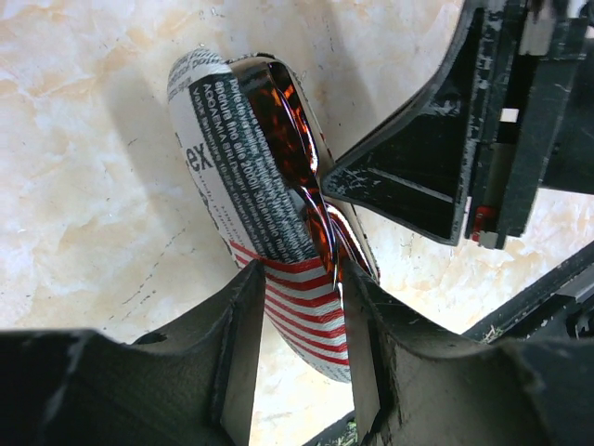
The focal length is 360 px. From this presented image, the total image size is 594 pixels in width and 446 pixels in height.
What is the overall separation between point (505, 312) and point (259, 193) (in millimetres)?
302

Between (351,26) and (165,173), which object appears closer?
(165,173)

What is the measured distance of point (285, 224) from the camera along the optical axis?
0.131m

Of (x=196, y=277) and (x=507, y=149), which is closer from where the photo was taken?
(x=507, y=149)

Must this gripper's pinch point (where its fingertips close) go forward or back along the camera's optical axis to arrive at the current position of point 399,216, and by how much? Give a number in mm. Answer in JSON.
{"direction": "forward", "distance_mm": 31}

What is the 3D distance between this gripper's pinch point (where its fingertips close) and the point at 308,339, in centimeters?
3.1

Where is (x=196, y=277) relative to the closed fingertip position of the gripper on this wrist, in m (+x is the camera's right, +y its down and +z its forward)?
(-0.059, 0.010, 0.050)

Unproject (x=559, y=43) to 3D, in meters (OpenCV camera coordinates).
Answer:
(0.072, -0.050, 0.100)

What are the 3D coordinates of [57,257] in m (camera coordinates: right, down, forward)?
(-0.117, 0.016, 0.171)

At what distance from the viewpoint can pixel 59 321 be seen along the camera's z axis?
0.174 m

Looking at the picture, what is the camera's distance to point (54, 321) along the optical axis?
173 millimetres

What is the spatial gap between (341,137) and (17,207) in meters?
0.175

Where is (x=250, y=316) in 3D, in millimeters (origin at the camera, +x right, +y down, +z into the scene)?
(-15, 28, 108)

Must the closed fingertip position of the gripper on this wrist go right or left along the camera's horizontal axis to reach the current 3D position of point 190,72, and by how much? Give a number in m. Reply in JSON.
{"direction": "left", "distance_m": 0.040}

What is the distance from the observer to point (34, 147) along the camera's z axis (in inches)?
6.46

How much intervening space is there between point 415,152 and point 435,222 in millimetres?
34

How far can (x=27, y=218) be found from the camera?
0.165 metres

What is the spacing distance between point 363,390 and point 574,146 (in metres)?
0.109

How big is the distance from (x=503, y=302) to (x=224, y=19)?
0.299 metres

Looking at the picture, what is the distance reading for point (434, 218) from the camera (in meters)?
0.167

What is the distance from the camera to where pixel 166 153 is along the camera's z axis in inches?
7.39

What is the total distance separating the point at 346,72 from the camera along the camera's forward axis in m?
0.227

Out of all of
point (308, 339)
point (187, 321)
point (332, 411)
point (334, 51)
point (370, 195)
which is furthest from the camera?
point (332, 411)

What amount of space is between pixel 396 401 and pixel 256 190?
8.5cm

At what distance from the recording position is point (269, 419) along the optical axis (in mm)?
225

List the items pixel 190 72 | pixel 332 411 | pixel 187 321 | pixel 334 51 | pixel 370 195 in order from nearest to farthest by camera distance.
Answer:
1. pixel 187 321
2. pixel 190 72
3. pixel 370 195
4. pixel 334 51
5. pixel 332 411

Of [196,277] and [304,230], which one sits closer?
[304,230]
